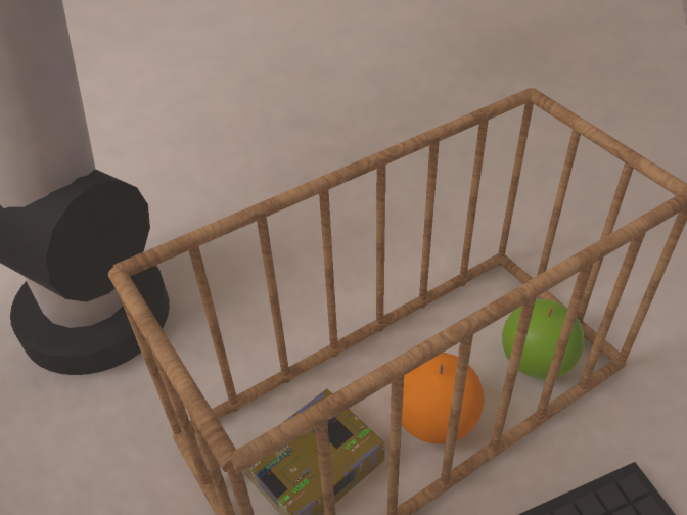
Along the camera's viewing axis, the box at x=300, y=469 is 51.6cm out.
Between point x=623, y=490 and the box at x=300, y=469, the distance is 24.0cm.
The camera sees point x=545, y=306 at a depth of 57.5cm.
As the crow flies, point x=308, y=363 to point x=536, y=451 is 20.2cm.
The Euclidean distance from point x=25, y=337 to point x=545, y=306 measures 44.2cm.
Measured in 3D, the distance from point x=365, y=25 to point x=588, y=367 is 68.9cm.
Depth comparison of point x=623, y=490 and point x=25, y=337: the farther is point x=25, y=337.
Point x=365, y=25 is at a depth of 105.7cm.
